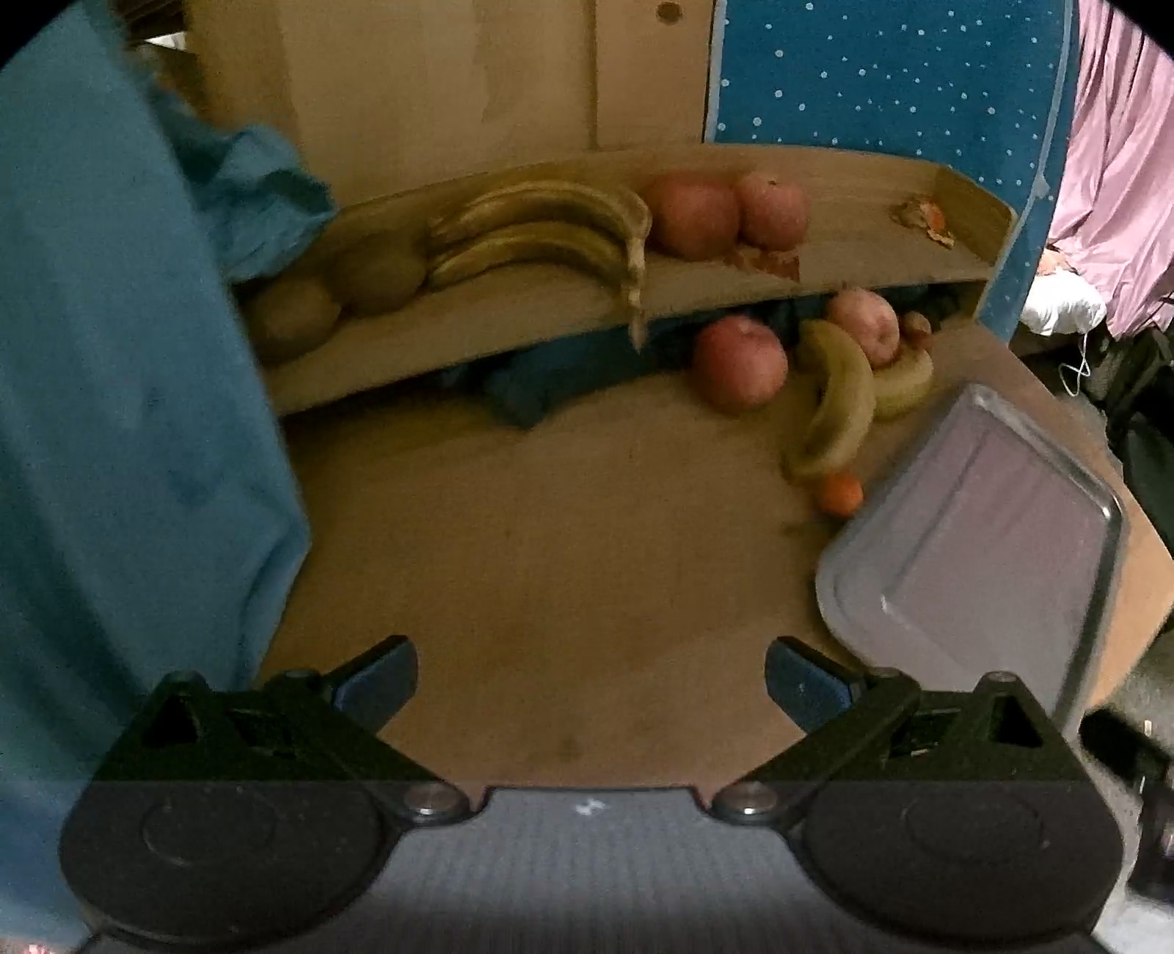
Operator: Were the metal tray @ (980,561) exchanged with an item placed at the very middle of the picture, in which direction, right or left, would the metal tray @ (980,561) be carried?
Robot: Left
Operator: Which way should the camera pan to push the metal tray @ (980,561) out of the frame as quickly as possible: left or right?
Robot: Left
